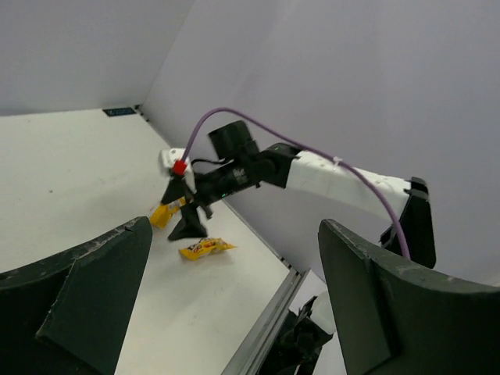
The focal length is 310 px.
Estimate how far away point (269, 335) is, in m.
0.668
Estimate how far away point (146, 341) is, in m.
0.520
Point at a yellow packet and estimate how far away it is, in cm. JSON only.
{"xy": [205, 246], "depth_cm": 67.9}
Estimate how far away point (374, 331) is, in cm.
8.5
